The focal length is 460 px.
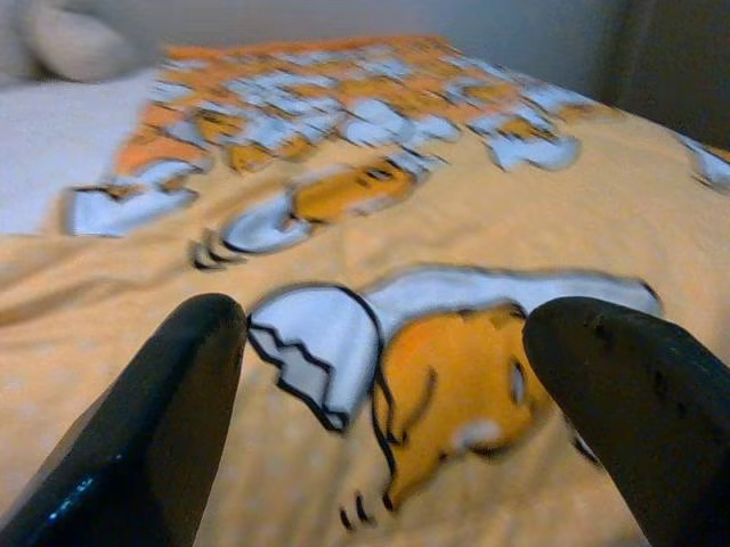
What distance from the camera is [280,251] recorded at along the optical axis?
1.374 ft

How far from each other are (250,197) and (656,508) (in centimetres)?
48.3

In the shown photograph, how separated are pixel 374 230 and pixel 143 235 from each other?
0.734 feet

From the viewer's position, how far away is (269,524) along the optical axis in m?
0.314

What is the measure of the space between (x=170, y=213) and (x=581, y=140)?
1.726 feet

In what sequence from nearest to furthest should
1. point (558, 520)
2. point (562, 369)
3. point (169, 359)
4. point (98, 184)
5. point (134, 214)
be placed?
point (169, 359), point (562, 369), point (558, 520), point (134, 214), point (98, 184)

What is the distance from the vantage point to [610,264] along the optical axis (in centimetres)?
41.7

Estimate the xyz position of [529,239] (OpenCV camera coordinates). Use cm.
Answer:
(15.7, -2.7, 44.1)

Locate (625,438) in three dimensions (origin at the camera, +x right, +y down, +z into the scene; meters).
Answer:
(0.043, 0.028, 0.077)

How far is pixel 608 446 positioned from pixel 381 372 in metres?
0.267

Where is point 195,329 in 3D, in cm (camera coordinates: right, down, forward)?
(-2.9, 1.1, 8.0)

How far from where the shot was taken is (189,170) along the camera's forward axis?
58.0cm

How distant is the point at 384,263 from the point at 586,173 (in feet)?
0.972

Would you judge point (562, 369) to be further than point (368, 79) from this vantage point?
No

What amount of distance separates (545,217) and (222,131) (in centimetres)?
50.5

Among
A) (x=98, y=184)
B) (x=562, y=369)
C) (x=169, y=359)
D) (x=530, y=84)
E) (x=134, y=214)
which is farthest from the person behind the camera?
(x=530, y=84)

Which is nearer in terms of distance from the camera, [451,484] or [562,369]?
[562,369]

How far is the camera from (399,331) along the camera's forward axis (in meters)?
0.361

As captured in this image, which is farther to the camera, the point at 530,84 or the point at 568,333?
the point at 530,84

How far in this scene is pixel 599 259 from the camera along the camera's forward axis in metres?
0.422

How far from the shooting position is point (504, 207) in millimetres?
488

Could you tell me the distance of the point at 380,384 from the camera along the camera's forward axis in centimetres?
33.9

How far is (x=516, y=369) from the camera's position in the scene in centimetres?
35.3
